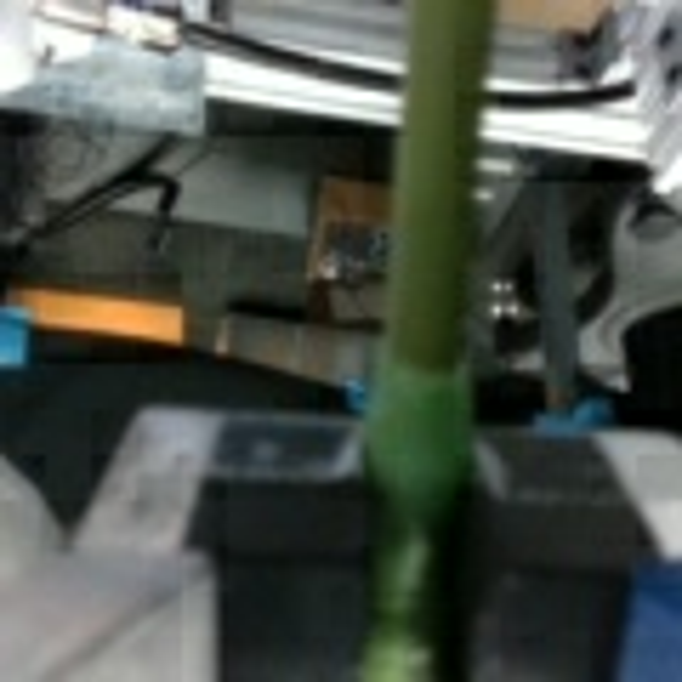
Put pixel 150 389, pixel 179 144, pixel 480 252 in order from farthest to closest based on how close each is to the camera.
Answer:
pixel 480 252 > pixel 179 144 > pixel 150 389

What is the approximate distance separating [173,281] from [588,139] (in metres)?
1.547

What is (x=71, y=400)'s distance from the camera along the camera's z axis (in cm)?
95.2

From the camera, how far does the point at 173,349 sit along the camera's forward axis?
100.9 cm

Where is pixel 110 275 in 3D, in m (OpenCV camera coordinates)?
(-0.586, -0.211, 1.970)

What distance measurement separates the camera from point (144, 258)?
75.29 inches

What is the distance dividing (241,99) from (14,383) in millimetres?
558

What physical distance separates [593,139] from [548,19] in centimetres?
7.9

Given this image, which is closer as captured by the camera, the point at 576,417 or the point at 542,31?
the point at 542,31

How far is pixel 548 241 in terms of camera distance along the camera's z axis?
122.8cm

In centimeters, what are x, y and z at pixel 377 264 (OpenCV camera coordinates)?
(1.6, -17.6, 145.8)

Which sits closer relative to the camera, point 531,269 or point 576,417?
point 576,417

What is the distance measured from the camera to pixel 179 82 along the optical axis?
50.0 centimetres

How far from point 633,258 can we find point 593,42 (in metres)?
0.978

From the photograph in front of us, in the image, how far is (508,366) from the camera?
6.207 ft

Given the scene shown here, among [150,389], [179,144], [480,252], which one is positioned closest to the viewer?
[150,389]

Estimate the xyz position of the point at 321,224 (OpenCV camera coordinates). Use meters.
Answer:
(-0.080, -0.245, 1.464)

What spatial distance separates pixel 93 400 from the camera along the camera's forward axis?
0.954 m

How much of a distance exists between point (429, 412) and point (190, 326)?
213.1 cm

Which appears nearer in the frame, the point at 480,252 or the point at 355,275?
the point at 355,275

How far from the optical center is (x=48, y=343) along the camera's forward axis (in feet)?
3.262

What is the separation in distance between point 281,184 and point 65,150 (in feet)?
1.197

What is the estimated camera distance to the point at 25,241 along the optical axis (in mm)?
1595
